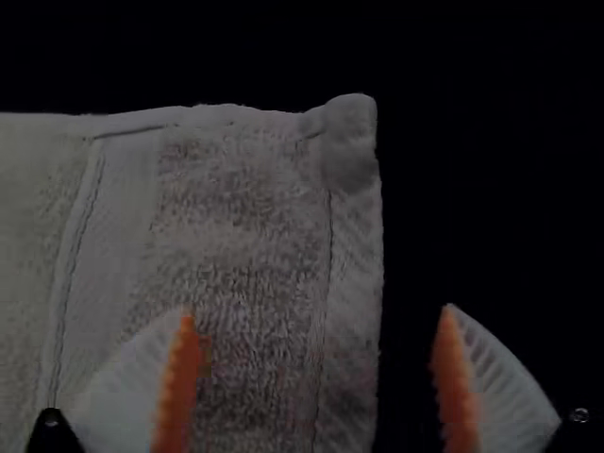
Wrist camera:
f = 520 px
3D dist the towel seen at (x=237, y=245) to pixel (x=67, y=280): 53 mm.
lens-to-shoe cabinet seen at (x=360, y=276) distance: No shoe cabinet visible.
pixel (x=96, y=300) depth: 133 mm.
